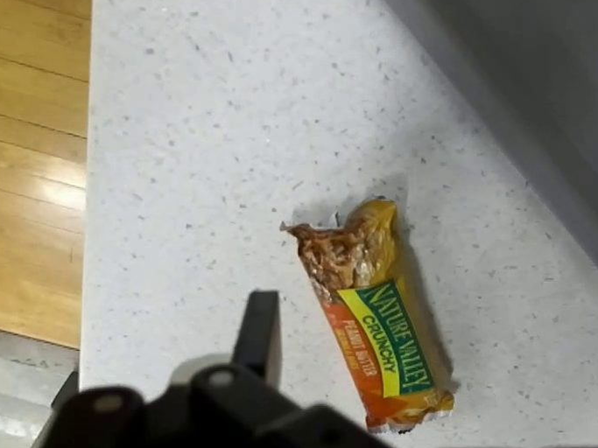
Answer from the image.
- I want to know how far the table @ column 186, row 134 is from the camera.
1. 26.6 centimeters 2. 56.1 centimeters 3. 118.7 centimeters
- 1
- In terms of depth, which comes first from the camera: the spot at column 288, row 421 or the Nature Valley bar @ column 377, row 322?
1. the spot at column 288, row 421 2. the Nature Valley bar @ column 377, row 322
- 1
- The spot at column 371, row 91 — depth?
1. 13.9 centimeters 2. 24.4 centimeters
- 2
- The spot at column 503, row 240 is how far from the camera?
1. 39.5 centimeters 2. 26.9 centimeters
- 2
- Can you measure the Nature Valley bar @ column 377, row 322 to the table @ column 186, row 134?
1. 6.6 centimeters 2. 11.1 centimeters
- 2
